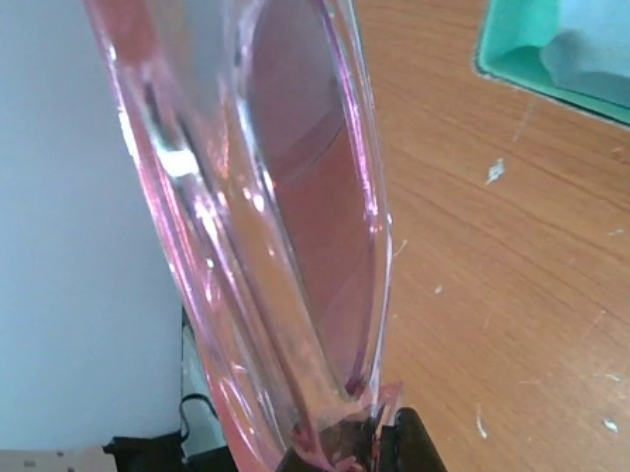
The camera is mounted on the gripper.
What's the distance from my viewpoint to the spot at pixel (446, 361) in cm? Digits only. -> 27.6
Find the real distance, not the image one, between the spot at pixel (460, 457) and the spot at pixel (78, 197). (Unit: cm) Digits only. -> 54.2
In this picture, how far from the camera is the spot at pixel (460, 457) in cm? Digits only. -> 27.2
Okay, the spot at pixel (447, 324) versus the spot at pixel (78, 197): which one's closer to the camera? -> spot at pixel (447, 324)
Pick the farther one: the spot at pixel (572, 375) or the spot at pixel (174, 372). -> spot at pixel (174, 372)
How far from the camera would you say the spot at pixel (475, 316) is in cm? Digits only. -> 25.2
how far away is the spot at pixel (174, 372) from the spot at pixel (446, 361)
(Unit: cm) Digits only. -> 63.2
